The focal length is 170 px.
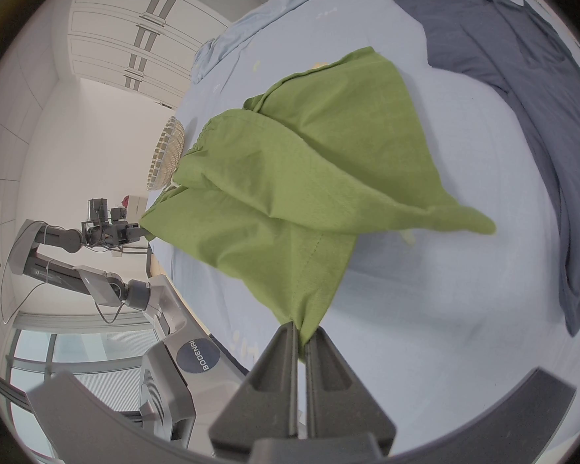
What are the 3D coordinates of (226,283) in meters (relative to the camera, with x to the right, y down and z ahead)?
(-0.089, 0.072, 0.228)

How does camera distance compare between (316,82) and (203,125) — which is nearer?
(316,82)

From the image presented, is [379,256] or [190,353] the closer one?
[379,256]

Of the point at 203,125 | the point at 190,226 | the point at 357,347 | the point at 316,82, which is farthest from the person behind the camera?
the point at 203,125

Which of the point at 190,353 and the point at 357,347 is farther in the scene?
the point at 190,353

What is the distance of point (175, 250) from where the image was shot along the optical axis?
388 millimetres

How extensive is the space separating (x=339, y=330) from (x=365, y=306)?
31mm

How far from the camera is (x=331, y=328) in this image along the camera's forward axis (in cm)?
13.0

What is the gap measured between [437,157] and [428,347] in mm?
137

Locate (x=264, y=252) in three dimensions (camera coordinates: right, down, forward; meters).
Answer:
(-0.026, 0.020, 0.171)

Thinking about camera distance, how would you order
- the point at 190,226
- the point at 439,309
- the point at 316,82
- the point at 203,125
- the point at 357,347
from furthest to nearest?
the point at 203,125, the point at 190,226, the point at 316,82, the point at 357,347, the point at 439,309

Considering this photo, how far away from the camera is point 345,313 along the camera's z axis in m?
0.125

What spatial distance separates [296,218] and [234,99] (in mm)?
354

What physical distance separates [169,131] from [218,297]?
512 millimetres

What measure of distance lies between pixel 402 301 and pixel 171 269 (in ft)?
1.619

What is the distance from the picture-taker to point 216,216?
207 mm

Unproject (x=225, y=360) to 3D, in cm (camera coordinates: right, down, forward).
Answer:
(-10.9, 21.1, 23.1)

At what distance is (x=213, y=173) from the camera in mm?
206

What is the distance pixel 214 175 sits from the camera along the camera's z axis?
0.670ft

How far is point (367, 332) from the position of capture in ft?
0.366

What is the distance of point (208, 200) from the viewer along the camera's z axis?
23.4 centimetres

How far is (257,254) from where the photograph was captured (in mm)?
175

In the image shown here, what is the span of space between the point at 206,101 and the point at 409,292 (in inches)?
27.99
